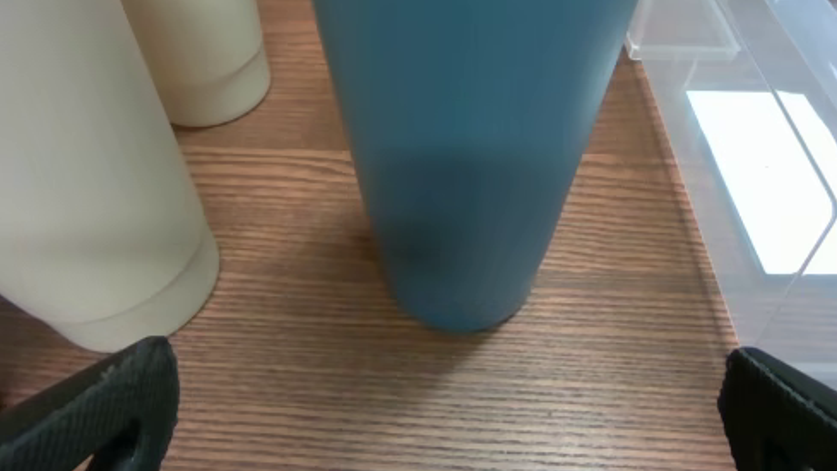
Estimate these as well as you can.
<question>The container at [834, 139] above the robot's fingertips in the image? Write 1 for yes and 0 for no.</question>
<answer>1.</answer>
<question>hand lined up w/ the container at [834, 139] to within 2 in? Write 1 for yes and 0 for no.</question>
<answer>0</answer>
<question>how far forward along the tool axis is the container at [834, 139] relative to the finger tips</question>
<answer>69 mm.</answer>
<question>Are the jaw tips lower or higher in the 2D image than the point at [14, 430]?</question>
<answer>Higher.</answer>
